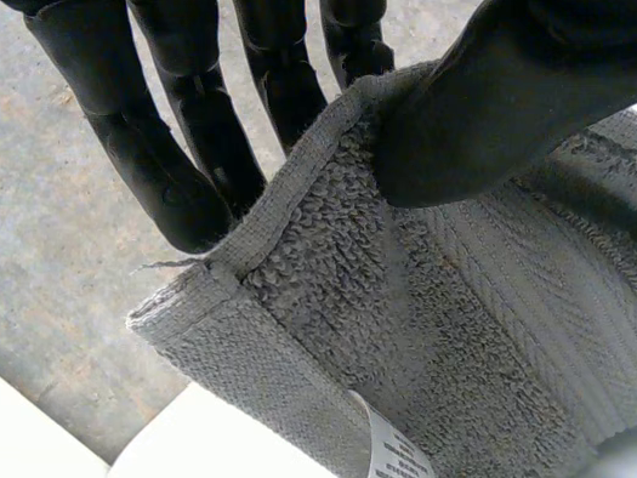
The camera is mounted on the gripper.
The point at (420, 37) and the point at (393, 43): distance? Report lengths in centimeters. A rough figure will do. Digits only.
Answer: 5
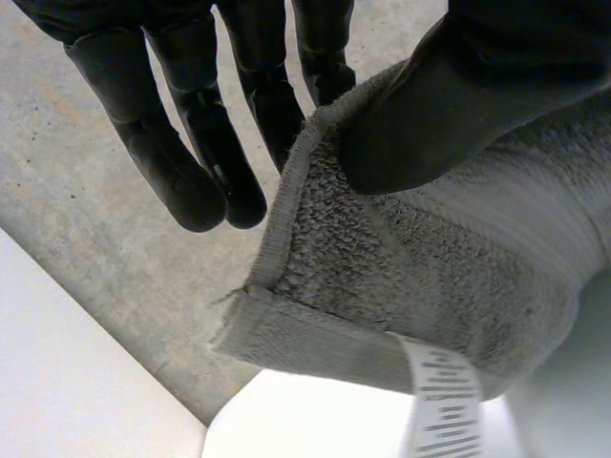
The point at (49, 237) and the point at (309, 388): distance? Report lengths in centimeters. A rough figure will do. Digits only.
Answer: 52
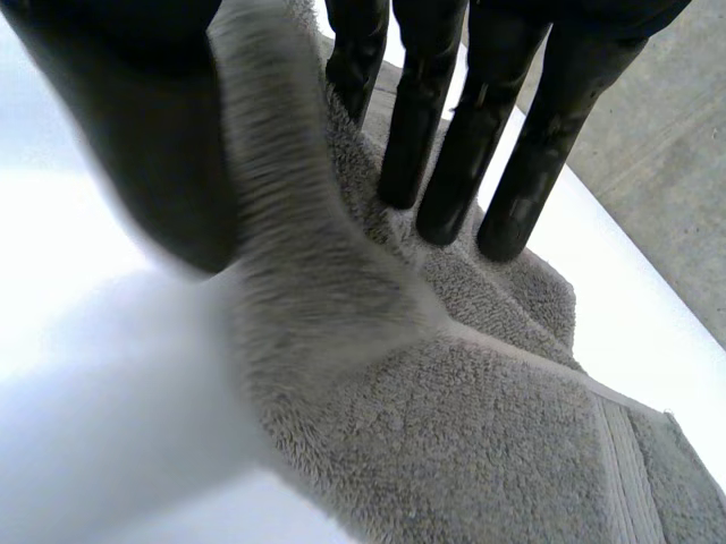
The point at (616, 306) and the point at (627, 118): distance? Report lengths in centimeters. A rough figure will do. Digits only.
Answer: 29
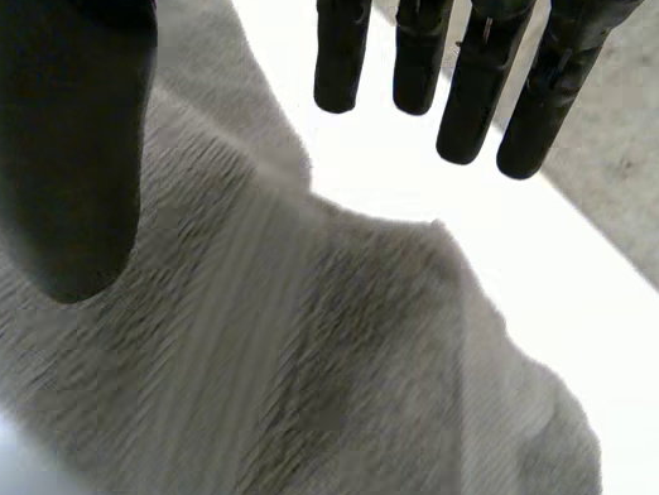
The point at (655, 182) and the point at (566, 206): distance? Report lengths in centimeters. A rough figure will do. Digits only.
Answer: 10
